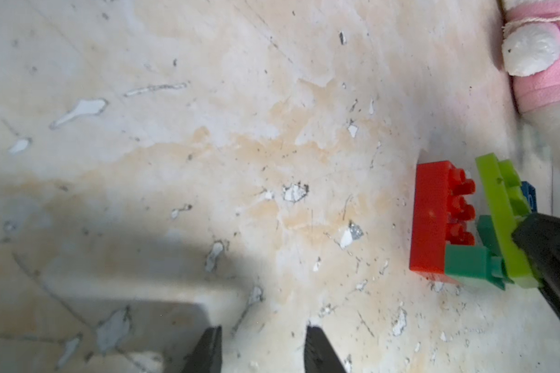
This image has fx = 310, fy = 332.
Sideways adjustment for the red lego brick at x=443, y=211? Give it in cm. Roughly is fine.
Measured sideways from the fingers, the position of the red lego brick at x=443, y=211 is 10 cm to the right.
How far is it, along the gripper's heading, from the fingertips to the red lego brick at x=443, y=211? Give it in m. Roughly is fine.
The gripper's remaining advance to be level with the red lego brick at x=443, y=211 is 0.09 m.
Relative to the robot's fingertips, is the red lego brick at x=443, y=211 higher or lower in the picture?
The red lego brick at x=443, y=211 is higher in the picture.
